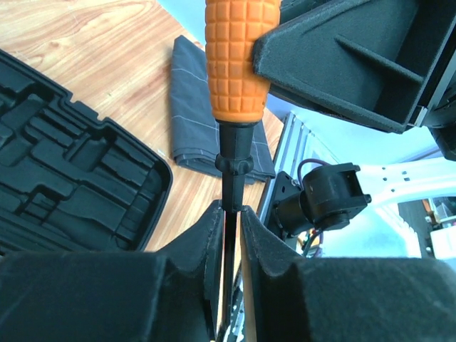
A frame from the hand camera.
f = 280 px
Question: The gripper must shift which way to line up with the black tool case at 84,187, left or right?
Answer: left

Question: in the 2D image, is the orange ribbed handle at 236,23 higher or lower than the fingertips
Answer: higher

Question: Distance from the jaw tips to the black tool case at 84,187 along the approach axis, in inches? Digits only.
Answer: 3.4

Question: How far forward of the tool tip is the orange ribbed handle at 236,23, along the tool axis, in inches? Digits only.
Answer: 0.5

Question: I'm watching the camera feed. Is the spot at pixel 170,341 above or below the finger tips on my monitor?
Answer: below

